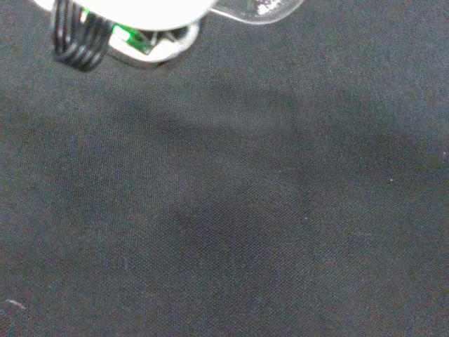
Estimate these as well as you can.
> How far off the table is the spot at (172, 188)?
0 mm
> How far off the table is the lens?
145 mm
